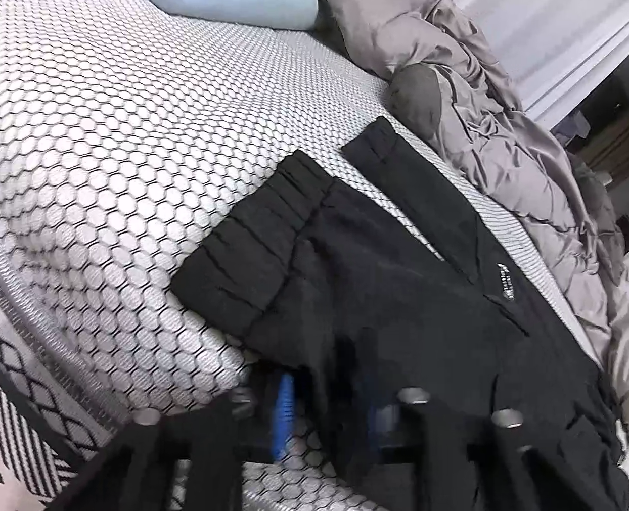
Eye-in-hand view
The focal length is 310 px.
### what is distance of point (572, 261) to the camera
0.62 m

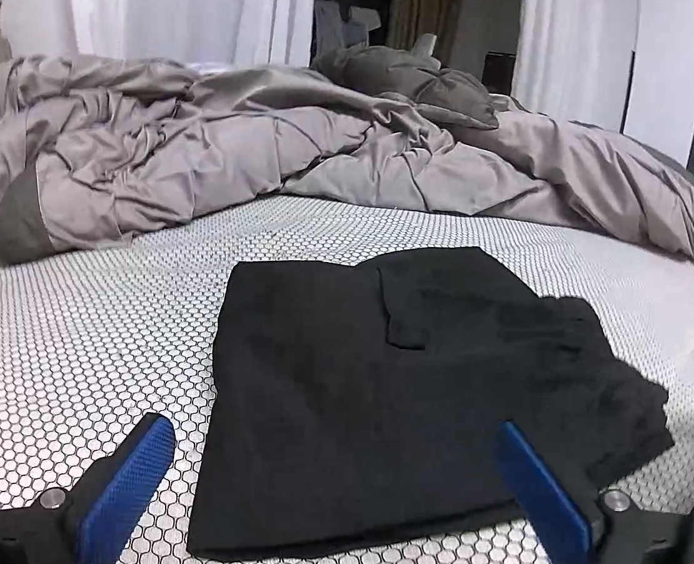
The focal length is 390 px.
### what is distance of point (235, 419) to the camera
0.20 m

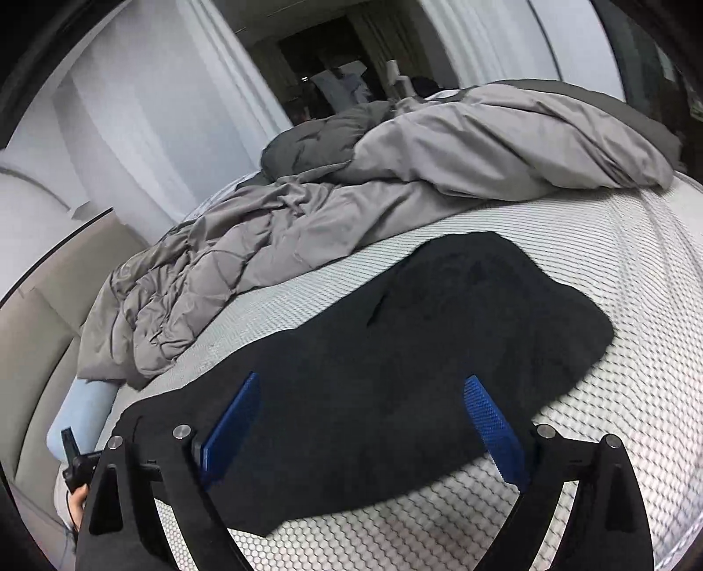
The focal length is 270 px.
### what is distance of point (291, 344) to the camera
0.37 m

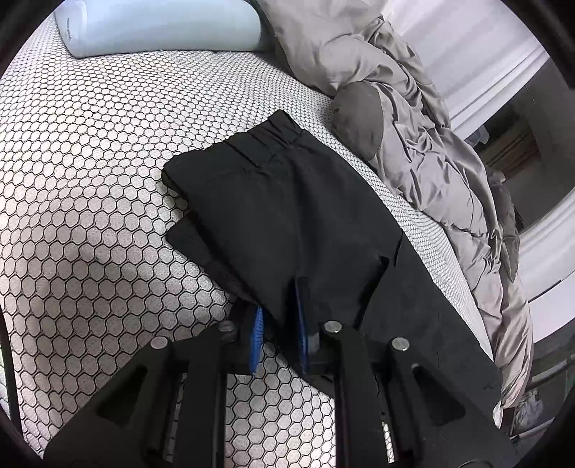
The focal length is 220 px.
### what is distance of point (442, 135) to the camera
0.51 m

